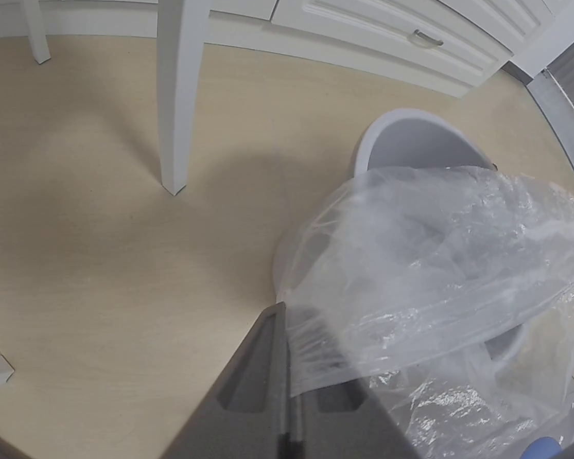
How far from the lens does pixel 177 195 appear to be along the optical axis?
355 mm

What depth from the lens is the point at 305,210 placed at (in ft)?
1.395

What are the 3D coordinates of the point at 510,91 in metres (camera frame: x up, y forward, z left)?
(0.813, 1.242, -1.467)

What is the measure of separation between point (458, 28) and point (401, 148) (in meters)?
0.562

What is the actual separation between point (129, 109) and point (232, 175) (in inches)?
7.98

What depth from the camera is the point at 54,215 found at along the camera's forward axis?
28.2cm

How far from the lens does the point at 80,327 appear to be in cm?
26.6

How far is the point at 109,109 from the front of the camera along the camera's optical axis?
345 mm

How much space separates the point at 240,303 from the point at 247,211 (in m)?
0.129

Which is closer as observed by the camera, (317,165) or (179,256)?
(179,256)

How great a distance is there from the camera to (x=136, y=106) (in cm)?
36.4

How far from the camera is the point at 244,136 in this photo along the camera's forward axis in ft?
1.389

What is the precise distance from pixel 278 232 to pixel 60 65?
19.18 inches

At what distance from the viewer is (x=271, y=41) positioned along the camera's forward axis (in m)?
0.477

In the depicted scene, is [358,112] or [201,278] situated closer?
[201,278]

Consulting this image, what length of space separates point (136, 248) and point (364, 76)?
0.650 m

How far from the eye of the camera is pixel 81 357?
0.257 meters

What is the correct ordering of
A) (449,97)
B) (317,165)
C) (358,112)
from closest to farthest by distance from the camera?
(317,165), (358,112), (449,97)

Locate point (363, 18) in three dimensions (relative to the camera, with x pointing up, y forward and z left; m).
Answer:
(0.441, 0.440, -0.168)

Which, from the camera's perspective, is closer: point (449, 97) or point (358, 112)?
point (358, 112)

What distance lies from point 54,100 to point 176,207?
28.0 cm

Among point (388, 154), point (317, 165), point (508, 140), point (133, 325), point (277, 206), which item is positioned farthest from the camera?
point (508, 140)

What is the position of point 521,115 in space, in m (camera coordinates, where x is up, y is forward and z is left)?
(0.596, 1.149, -1.397)
